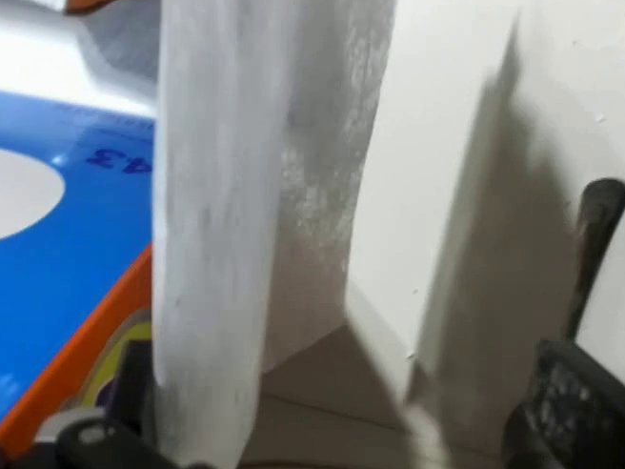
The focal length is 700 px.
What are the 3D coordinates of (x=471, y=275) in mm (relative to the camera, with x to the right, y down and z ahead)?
(79, 21, 366)

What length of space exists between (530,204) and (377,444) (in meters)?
0.173

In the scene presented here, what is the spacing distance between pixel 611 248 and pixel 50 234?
0.254 meters

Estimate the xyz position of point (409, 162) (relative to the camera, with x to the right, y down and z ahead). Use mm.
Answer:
(45, -34, 345)

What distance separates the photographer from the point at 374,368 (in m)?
0.401

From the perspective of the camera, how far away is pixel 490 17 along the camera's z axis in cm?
31.2

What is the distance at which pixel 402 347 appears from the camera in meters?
0.392

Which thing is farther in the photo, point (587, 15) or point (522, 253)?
point (522, 253)

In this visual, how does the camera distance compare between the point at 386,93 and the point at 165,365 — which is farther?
the point at 386,93

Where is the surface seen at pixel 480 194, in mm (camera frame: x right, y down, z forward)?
(78, -18, 347)

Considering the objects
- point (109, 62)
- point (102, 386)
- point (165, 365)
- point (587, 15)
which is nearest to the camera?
point (165, 365)

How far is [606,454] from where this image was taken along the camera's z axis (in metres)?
0.137

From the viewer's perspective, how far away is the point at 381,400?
1.346ft

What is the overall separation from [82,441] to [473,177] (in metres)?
0.268

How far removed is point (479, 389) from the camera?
1.297 feet

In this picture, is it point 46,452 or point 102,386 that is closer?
point 46,452

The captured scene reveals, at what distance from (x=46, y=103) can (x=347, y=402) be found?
240 millimetres

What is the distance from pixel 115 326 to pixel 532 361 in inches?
9.61

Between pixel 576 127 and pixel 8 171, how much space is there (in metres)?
0.244

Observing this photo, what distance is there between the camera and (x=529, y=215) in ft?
1.140

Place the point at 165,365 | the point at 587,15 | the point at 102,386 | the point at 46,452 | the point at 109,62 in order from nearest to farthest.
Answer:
the point at 46,452 < the point at 165,365 < the point at 102,386 < the point at 587,15 < the point at 109,62

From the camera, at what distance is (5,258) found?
0.218 m

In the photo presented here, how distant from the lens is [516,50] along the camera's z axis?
1.036ft
